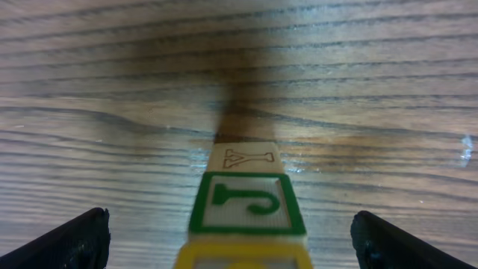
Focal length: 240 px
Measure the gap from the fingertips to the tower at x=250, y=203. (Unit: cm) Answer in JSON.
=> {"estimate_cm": 3.0}
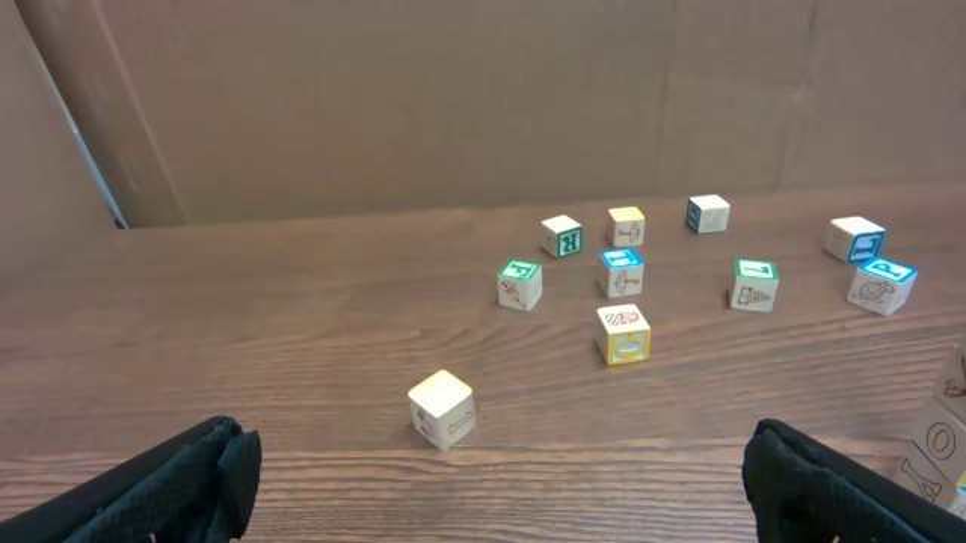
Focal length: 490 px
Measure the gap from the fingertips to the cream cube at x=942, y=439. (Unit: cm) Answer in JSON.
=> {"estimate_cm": 25.1}
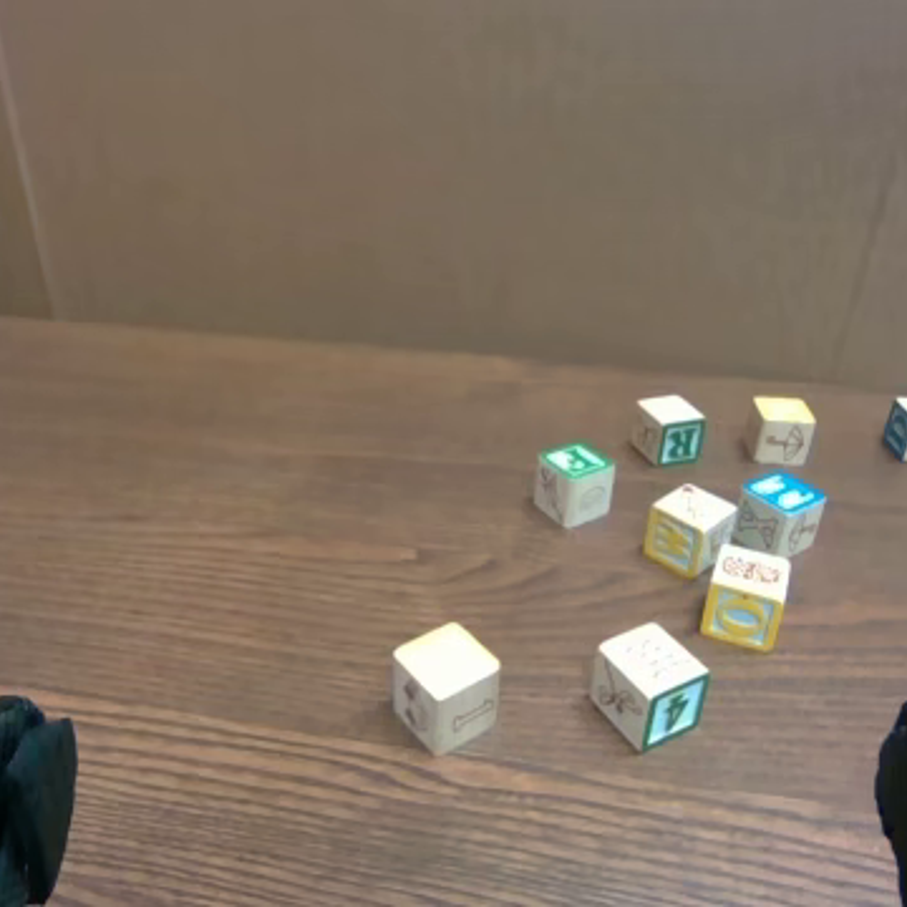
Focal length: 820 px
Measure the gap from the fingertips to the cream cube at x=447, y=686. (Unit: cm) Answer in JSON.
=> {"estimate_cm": 19.8}
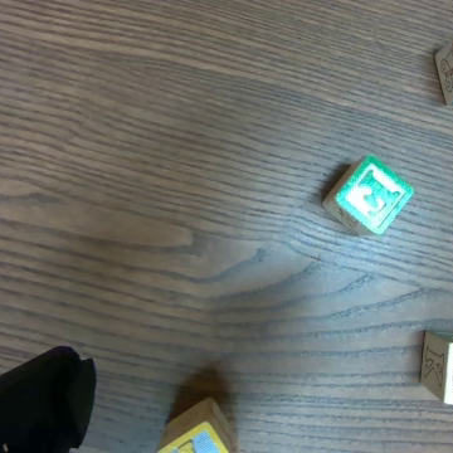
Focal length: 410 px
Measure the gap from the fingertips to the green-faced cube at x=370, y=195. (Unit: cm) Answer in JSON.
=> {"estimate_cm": 12.6}
